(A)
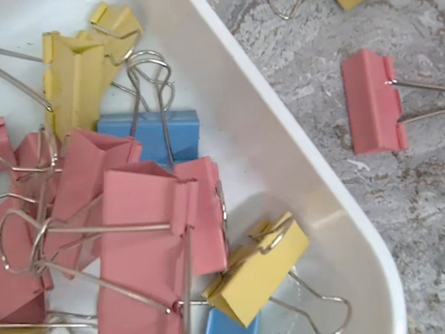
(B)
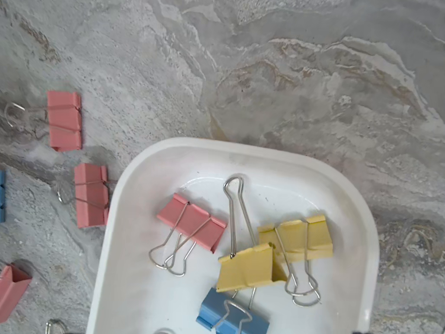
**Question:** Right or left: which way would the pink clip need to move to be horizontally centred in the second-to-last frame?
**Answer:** left

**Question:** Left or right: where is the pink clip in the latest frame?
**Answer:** left

